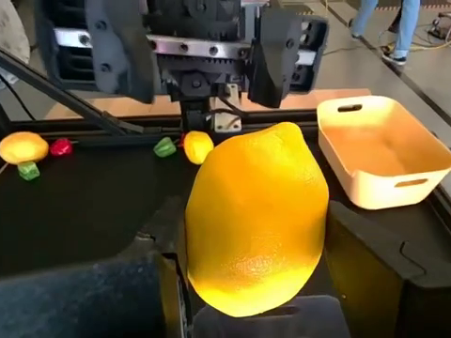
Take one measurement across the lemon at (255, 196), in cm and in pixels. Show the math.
Real span ≈ 5.9 cm
Edges: (253, 132), (261, 312)
Apparent span = √((261 − 253)² + (312 − 132)²) = 180 px
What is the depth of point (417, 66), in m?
2.784
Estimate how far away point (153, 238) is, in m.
0.073
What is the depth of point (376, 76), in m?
2.616
